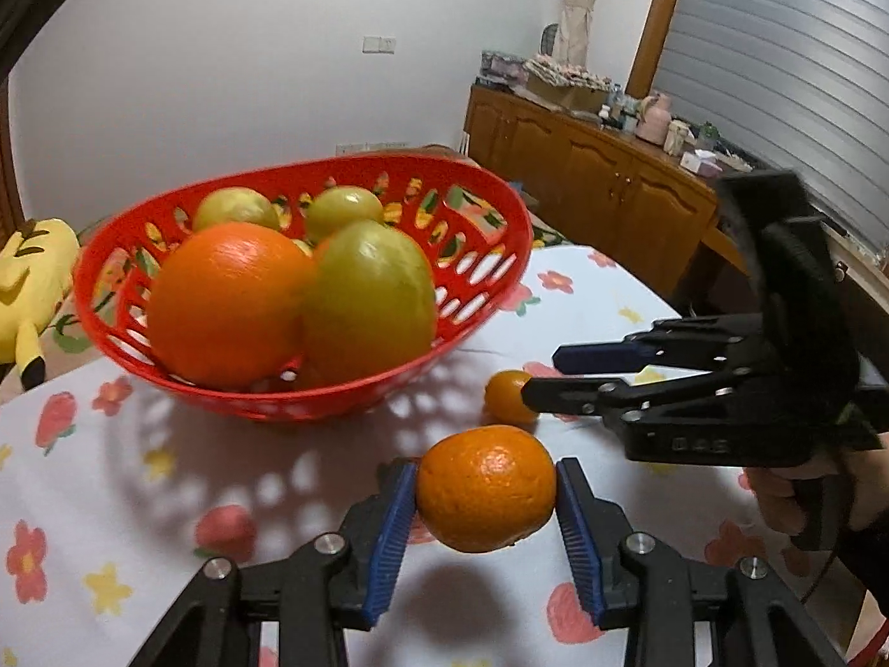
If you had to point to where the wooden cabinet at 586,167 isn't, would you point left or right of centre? left
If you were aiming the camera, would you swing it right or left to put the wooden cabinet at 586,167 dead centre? right
